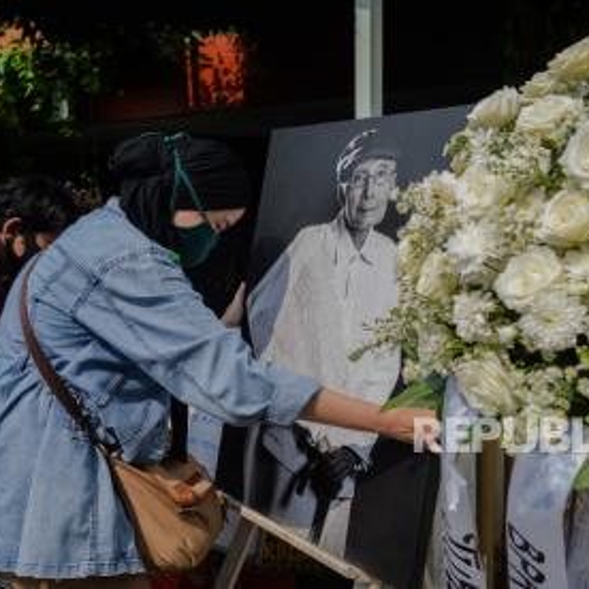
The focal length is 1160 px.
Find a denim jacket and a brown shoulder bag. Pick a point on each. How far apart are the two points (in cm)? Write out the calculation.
Denim jacket: pixel (116, 383), depth ≈ 214.8 cm
Brown shoulder bag: pixel (146, 489), depth ≈ 221.6 cm
Gap across the image ≈ 21.4 cm
Depth gap = 221.6 - 214.8 = 6.8 cm
Total distance = √(gap across the image² + depth gap²) = √(21.4² + 6.8²) = 22.5 cm
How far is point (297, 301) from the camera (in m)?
2.48
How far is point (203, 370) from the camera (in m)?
2.03
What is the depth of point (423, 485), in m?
2.18
